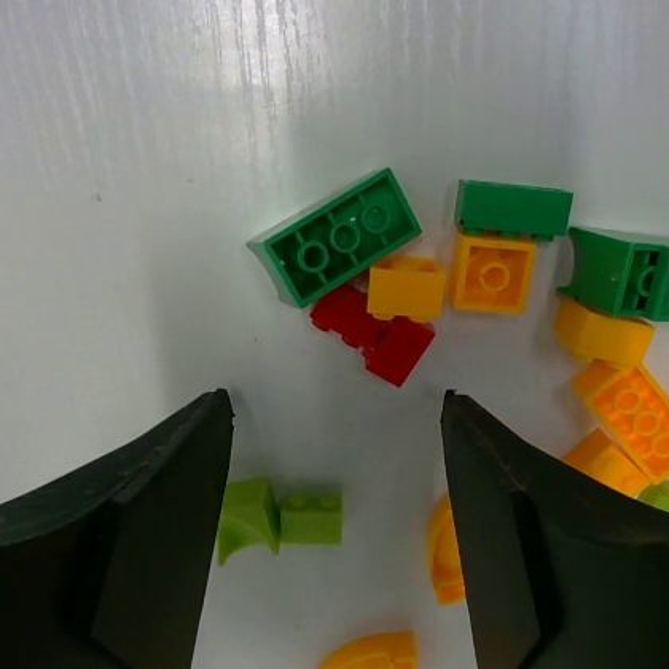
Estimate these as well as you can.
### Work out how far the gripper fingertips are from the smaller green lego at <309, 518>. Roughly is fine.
Approximately 3 cm.

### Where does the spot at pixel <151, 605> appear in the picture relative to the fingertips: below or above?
The spot at pixel <151, 605> appears below the fingertips in the picture.

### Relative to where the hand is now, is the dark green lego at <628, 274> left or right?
For the dark green lego at <628, 274>, it's right.

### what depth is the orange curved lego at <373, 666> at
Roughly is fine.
Around 18 cm.

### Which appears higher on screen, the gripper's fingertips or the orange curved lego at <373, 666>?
The gripper's fingertips are higher in the photo.

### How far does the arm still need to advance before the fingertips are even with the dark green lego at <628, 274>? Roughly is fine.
1 cm ahead.

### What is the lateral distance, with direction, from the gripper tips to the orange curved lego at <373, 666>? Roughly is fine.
Probably 1 cm to the right.

